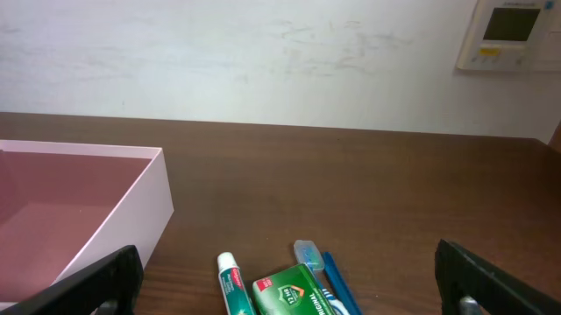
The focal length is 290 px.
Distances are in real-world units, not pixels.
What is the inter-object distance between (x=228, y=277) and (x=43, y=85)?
2.067ft

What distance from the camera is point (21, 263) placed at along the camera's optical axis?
0.947 ft

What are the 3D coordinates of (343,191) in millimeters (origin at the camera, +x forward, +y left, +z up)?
(426, -97, -52)

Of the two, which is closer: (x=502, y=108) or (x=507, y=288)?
(x=507, y=288)

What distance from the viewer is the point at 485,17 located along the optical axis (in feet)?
1.655

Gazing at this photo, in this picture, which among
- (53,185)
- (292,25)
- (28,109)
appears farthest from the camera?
(28,109)

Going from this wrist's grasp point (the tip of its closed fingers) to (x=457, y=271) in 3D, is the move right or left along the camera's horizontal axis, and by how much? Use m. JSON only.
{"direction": "right", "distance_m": 0.048}

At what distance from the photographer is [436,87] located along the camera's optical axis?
1.907ft

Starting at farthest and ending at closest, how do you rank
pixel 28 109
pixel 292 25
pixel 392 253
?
pixel 28 109
pixel 292 25
pixel 392 253

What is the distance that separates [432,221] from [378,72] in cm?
32.2

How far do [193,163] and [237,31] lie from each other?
0.868 ft

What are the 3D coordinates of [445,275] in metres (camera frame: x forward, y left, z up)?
(0.080, -0.048, -0.034)

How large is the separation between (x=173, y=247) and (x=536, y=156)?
2.230ft

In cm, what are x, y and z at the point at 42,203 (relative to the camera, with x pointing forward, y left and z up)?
(37.1, 31.0, -6.2)

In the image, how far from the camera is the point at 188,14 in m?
0.525

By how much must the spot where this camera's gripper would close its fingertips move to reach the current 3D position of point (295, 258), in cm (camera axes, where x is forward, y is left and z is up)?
(21.6, -2.0, -7.7)

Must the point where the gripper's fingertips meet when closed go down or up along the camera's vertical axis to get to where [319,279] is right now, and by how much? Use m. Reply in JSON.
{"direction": "down", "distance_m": 0.089}

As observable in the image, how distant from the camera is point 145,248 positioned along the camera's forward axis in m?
0.293

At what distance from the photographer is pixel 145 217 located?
0.295m

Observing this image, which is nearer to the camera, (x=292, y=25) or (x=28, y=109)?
(x=292, y=25)

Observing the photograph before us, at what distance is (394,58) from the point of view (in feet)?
1.817

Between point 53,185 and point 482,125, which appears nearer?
point 53,185

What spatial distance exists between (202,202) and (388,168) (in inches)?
12.39

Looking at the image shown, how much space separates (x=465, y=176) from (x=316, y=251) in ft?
1.097

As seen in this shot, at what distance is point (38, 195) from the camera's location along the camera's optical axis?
1.212 ft

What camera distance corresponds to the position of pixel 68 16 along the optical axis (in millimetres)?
532

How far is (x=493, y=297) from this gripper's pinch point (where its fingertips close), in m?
0.058
